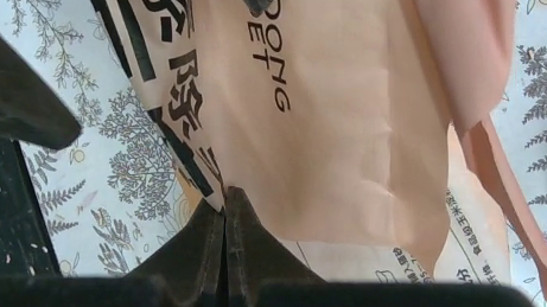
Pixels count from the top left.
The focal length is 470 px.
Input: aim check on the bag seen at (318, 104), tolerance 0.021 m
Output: Nope
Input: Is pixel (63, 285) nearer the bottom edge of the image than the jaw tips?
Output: Yep
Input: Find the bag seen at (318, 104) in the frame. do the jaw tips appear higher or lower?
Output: Lower
